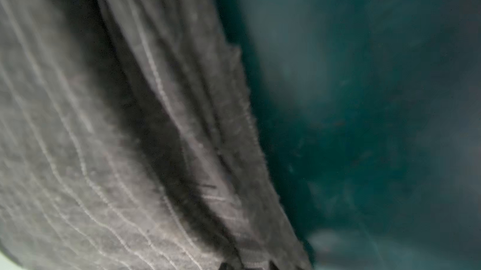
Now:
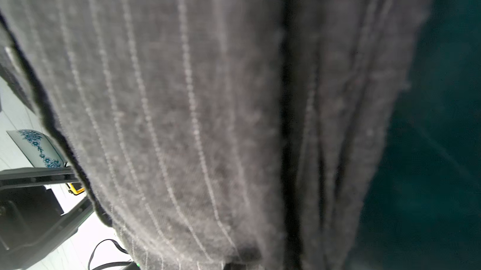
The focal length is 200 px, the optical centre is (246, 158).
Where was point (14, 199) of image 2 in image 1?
out of view
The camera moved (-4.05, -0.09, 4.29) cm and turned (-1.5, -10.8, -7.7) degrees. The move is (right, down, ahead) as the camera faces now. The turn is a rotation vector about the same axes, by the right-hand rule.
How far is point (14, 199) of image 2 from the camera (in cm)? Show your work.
Match in image 1: out of view, so can't triangulate
Depth by eye ≈ 13.8 cm
